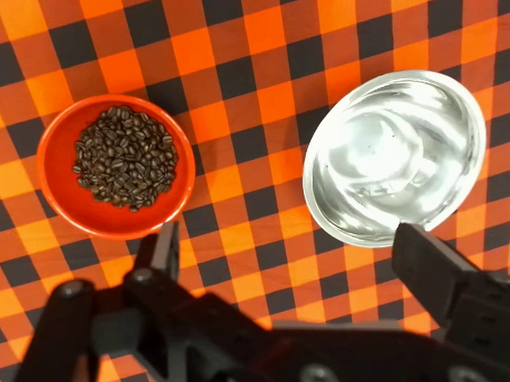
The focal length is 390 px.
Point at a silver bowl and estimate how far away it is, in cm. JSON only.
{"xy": [394, 159], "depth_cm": 48.5}
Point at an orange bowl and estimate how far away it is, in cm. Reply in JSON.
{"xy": [59, 171], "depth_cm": 43.5}
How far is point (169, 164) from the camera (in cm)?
45.0
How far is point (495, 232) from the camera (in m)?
0.558
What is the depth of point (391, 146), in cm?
48.2
